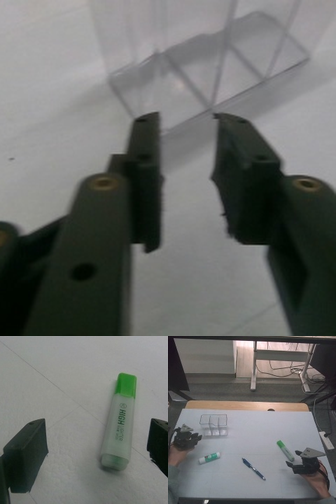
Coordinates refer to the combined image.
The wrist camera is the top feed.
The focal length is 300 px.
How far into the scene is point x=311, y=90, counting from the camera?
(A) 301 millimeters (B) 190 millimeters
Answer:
(B)
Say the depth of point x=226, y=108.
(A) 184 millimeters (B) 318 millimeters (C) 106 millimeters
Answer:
(A)
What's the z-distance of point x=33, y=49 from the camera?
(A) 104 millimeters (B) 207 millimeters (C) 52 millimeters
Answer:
(B)
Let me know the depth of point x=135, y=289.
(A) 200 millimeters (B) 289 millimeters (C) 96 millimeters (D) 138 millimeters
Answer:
(D)
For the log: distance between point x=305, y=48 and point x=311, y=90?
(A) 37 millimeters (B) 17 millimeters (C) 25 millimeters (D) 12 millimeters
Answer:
(A)
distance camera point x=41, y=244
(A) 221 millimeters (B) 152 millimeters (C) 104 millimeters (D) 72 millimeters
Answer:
(D)
